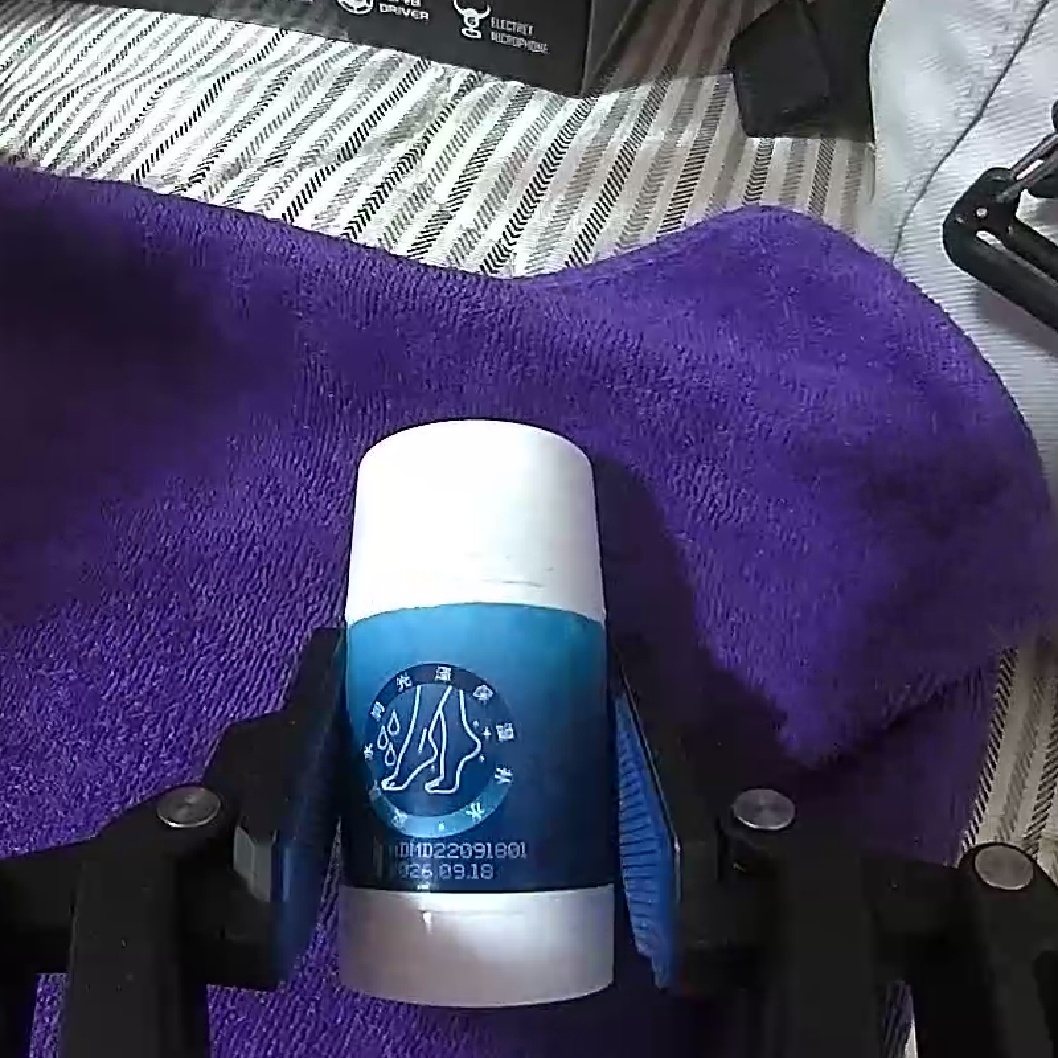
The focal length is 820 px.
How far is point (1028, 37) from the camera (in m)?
0.078
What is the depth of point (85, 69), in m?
0.213
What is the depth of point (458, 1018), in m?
0.101
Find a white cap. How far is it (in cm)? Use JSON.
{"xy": [471, 509], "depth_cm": 10.2}
